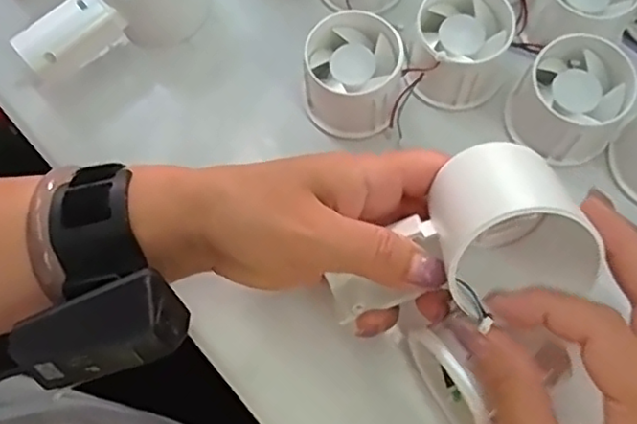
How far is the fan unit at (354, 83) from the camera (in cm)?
34.6
